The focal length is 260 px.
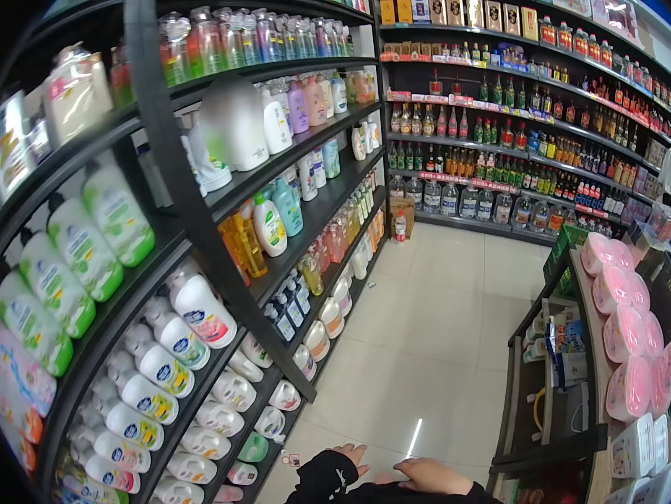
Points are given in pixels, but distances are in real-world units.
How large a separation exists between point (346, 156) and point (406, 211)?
2.191 ft

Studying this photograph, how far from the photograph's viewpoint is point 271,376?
0.894 meters

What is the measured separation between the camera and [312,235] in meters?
1.041

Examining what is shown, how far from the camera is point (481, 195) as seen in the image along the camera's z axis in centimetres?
181.8

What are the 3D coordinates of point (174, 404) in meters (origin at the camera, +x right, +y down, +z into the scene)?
(-0.435, 0.393, 0.492)

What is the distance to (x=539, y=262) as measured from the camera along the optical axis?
167.7 cm

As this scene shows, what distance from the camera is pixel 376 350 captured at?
143.6cm

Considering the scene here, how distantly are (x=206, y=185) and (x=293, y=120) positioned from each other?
0.470 m

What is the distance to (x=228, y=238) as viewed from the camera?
74.8 cm

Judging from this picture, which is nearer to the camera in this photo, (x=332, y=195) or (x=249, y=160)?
(x=249, y=160)

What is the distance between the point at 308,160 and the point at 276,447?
1341 millimetres

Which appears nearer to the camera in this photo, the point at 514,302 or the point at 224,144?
the point at 224,144

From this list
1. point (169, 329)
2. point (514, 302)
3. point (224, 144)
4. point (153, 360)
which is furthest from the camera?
point (514, 302)

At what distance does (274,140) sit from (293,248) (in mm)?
398

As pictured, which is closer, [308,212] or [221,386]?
[221,386]

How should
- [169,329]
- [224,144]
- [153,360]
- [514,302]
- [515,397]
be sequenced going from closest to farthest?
[153,360], [169,329], [224,144], [515,397], [514,302]

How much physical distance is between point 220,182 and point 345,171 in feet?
3.019

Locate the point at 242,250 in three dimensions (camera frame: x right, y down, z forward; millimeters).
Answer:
(-307, -4, 810)

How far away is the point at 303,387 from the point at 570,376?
1.182 m

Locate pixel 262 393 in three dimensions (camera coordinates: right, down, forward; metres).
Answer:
(-0.286, 0.528, 0.843)

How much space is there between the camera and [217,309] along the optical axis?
0.622 meters

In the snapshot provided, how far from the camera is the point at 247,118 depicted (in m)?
0.637

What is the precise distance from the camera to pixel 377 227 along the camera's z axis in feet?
6.106
